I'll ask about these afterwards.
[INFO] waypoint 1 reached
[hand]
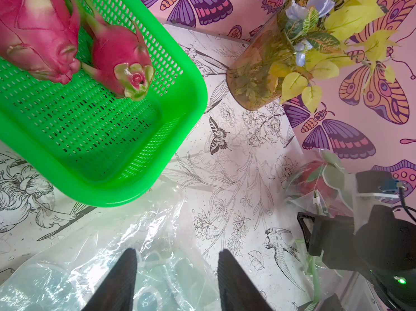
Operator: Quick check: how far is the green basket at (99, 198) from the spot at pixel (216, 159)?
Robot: 28.3 cm
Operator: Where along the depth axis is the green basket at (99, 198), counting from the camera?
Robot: 17.1 cm
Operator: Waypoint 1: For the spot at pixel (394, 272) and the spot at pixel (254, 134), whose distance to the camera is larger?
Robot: the spot at pixel (254, 134)
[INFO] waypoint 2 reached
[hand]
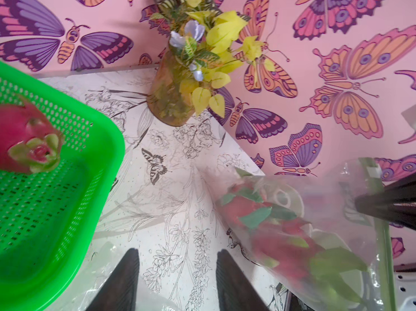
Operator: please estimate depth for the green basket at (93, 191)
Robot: 25.1 cm
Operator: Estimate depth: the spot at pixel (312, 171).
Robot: 68.0 cm
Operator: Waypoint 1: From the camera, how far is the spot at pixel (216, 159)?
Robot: 42.4 cm
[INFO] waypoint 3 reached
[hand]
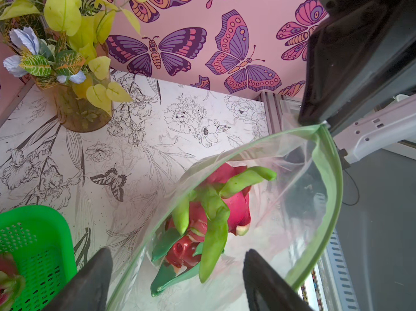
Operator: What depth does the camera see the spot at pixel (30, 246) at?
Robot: 28.6 cm
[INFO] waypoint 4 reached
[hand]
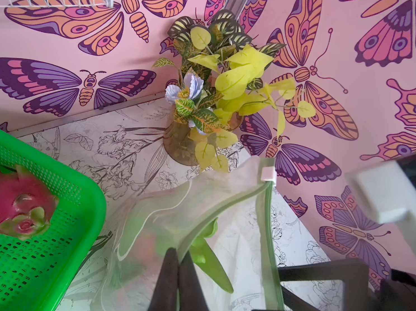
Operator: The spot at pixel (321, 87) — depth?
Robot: 47.9 cm
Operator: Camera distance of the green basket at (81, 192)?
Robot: 30.3 cm
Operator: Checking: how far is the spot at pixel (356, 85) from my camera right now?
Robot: 43.8 cm
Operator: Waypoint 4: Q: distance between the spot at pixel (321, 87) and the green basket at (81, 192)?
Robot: 55.1 cm
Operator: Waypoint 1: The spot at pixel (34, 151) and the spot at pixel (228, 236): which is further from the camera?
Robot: the spot at pixel (228, 236)
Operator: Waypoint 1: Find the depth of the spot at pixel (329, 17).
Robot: 39.5 cm
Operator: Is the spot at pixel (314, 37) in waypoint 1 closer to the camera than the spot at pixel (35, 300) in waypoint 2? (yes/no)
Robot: no
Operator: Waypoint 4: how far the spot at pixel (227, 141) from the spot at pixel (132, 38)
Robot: 32.4 cm
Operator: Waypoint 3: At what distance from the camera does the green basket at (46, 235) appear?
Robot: 28.7 cm
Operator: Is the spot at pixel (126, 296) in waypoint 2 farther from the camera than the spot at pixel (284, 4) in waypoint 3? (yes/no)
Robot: no
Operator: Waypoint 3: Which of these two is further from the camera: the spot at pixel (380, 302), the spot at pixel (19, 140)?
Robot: the spot at pixel (380, 302)
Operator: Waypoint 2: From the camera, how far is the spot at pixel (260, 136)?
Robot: 71.7 cm
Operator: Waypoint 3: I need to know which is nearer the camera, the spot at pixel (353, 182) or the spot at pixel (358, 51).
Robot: the spot at pixel (358, 51)
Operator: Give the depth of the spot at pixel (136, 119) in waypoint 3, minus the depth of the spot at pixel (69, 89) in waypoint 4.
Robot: 10.6 cm
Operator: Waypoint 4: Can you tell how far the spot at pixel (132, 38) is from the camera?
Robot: 41.4 cm
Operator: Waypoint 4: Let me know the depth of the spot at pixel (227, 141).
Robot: 33.3 cm
